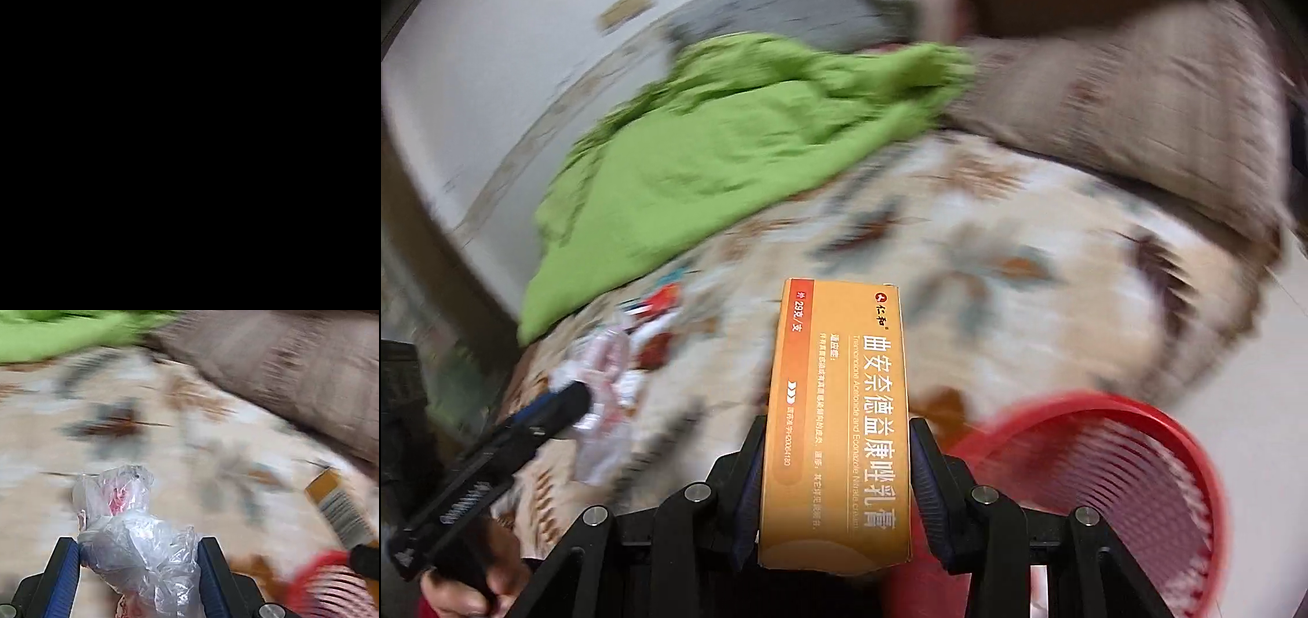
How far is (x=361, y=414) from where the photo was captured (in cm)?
54.5

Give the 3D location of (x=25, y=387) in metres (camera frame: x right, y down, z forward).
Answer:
(-0.249, -0.119, 0.477)

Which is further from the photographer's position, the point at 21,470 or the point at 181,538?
the point at 21,470

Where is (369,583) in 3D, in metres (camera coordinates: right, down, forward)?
(0.110, 0.070, 0.178)

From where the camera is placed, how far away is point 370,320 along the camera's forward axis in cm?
63.3

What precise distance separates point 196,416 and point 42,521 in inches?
11.92

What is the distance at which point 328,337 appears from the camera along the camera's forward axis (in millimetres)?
648

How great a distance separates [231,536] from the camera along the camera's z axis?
0.348 meters

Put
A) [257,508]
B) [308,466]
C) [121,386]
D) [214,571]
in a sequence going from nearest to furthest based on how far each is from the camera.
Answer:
[214,571], [257,508], [308,466], [121,386]

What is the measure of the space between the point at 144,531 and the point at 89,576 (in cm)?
16.9

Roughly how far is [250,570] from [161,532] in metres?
0.230

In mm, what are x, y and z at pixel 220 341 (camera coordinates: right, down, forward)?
(69, -256, 695)

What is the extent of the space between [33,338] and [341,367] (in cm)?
57.5

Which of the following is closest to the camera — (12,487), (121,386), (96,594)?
(96,594)

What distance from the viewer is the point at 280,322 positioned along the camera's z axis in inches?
28.63

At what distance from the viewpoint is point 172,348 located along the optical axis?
70.4 cm

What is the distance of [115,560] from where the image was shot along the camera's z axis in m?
0.112

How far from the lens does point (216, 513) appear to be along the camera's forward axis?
14.33 inches

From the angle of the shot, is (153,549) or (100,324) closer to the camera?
(153,549)

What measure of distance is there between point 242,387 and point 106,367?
0.259m

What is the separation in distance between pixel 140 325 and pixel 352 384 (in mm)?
459

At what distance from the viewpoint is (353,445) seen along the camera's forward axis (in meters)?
0.561

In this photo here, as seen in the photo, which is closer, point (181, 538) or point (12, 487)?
point (181, 538)
